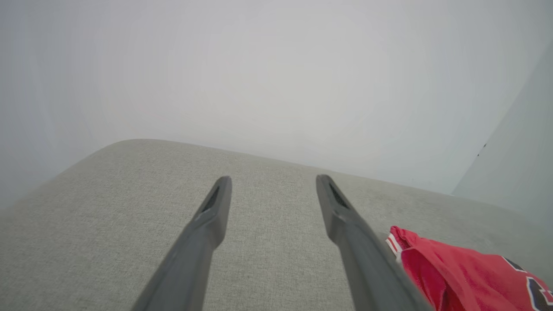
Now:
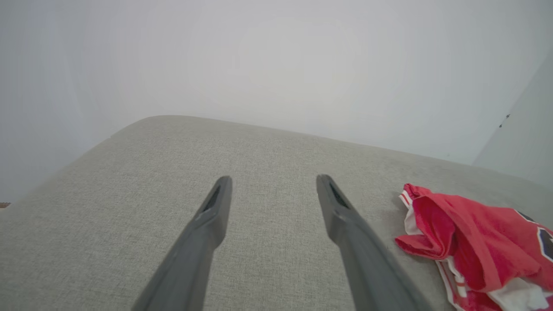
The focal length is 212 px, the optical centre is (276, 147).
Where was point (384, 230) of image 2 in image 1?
hidden
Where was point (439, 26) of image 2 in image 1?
[419, 56]
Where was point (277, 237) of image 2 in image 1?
[252, 299]
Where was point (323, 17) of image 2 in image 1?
[307, 43]
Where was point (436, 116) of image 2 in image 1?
[416, 142]
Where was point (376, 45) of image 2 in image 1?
[358, 72]
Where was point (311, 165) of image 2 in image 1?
[293, 201]
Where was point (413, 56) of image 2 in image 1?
[394, 84]
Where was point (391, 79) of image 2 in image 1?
[373, 105]
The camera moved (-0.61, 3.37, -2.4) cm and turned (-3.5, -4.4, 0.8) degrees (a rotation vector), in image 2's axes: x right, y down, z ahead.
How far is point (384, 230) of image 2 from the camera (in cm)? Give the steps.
Match in image 1: hidden, so can't triangulate
Depth ≈ 25.4 cm
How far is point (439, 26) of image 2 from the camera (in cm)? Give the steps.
Match in image 1: (419, 56)
Lens distortion: too large to triangulate
Depth ≈ 52.1 cm
